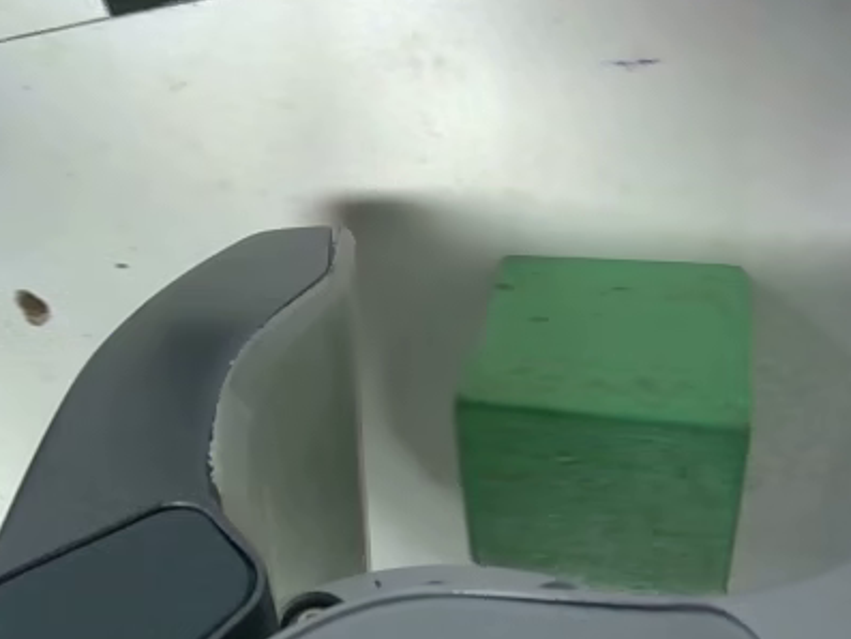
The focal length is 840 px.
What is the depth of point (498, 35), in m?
0.128
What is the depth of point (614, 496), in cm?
11.9
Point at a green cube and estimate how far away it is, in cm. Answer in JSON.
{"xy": [603, 391], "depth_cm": 11.6}
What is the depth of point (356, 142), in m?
0.147
